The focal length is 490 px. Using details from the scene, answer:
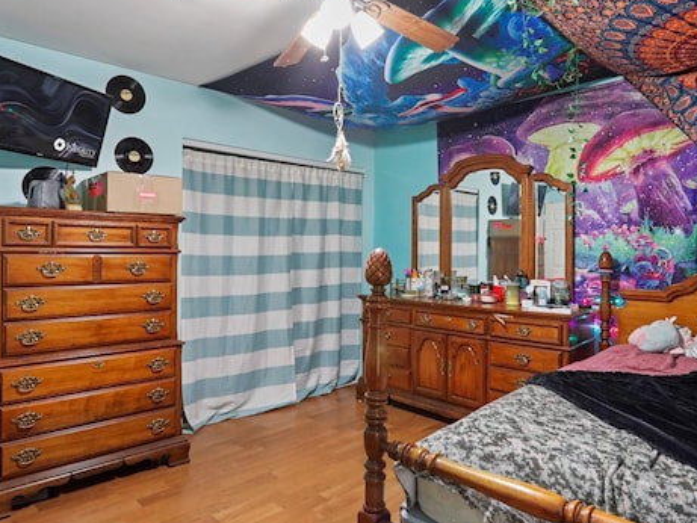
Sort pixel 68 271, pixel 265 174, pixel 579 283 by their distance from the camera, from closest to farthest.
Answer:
pixel 68 271, pixel 579 283, pixel 265 174

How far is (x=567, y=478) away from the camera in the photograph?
4.37ft

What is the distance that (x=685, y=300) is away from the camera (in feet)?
9.16

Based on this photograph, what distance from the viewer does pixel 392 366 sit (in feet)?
13.2

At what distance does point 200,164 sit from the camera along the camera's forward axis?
3671 millimetres

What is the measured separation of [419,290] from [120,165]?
244 cm

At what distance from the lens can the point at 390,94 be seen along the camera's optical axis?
10.9 ft

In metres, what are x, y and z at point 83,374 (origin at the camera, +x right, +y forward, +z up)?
(-1.39, 2.68, -0.59)

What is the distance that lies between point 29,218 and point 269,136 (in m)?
1.95

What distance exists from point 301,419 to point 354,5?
2.93m

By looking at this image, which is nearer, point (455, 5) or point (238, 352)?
point (455, 5)

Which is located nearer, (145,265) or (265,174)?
(145,265)

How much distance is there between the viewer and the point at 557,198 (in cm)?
350

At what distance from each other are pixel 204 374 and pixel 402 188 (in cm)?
236

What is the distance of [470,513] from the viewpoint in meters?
1.42

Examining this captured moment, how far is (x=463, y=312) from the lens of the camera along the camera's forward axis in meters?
3.48

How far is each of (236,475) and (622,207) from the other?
2938mm

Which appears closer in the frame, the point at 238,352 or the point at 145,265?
the point at 145,265

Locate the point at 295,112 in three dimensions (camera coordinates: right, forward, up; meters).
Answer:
(-0.44, 4.15, 1.26)

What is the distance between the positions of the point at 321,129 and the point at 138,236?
6.80 ft

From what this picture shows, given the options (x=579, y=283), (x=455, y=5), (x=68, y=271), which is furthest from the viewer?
(x=579, y=283)

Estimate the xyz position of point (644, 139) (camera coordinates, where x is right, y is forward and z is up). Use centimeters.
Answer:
(191, 303, 78)

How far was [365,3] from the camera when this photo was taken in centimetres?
184
